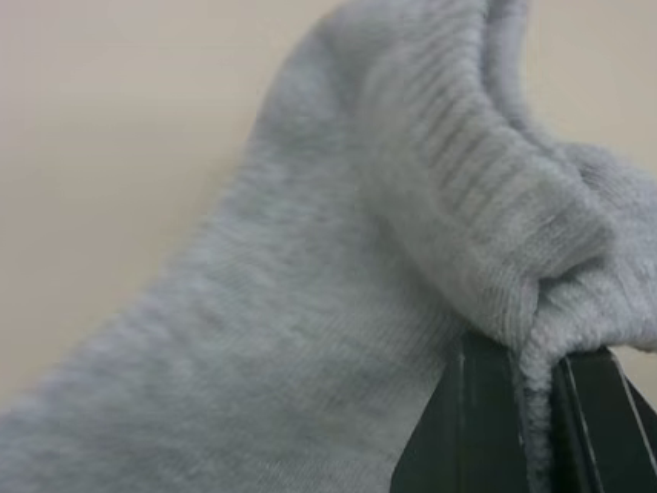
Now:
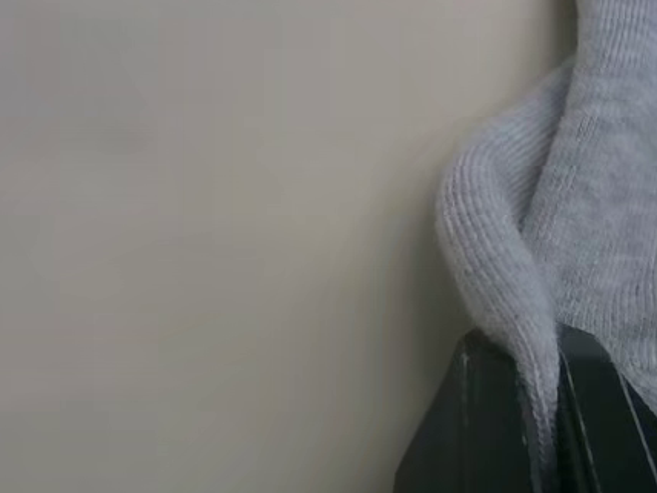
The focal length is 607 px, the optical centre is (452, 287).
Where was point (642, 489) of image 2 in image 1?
on the gripper
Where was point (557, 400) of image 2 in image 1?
on the gripper
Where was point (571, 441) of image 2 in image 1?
on the gripper
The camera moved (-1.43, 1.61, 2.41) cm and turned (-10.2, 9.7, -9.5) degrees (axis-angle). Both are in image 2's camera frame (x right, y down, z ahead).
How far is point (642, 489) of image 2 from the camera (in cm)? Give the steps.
In image 1: it moves with the camera, so can't triangulate
Depth by eye: about 6.1 cm
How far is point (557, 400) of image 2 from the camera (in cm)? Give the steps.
In image 1: it moves with the camera, so can't triangulate
Depth by eye: about 7.0 cm
